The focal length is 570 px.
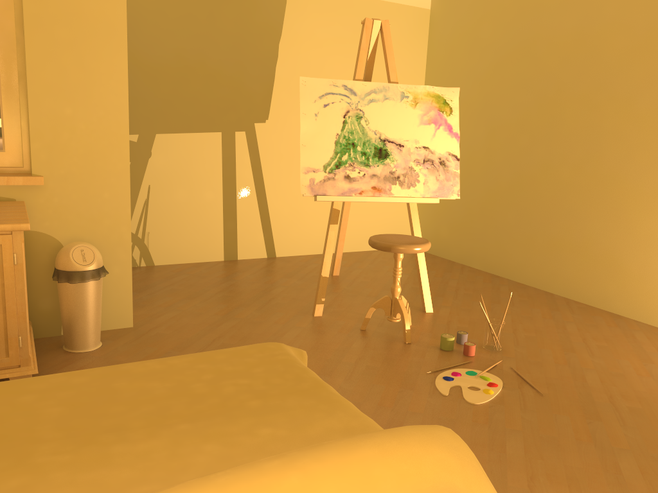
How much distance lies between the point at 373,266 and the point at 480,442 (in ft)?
9.28

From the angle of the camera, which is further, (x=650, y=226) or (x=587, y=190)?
(x=587, y=190)

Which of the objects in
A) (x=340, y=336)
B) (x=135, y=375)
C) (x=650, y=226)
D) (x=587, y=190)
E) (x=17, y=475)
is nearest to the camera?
(x=17, y=475)

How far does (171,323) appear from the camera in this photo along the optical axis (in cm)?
326

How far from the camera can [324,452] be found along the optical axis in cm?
114

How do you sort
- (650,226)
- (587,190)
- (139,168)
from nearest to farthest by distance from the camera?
1. (650,226)
2. (587,190)
3. (139,168)

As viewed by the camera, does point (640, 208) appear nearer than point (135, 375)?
No

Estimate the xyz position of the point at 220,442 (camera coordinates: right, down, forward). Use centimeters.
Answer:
(-24, 44, 128)

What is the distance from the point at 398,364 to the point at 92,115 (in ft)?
6.50

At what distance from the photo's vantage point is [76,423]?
133cm

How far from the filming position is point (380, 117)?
3554 mm

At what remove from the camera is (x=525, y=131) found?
4.47 metres

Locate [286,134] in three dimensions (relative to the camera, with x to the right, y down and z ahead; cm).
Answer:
(-37, -97, 491)

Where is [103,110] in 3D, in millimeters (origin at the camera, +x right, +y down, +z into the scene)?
(-1145, -692, 2889)

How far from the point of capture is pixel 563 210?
4.20m

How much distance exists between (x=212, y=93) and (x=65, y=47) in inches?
72.1

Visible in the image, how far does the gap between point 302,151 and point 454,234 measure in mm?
2298

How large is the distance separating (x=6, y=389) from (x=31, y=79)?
1797mm

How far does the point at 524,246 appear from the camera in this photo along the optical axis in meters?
4.54

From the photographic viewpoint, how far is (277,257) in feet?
16.7

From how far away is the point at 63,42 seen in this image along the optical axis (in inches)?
108

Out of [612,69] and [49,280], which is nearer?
[49,280]

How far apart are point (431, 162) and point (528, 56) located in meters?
1.50
